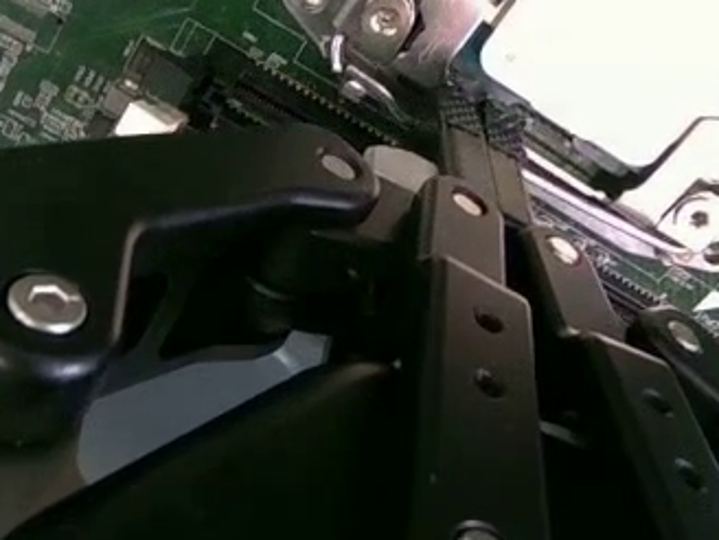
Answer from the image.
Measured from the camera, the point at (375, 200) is 116 millimeters away.
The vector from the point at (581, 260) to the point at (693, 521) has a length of 51 millimeters.
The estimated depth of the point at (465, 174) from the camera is 127 millimeters.
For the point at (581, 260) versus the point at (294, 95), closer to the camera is the point at (581, 260).
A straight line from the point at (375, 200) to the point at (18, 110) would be 81 millimeters long.
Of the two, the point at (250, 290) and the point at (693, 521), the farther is the point at (250, 290).
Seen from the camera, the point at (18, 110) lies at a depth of 160 millimeters.
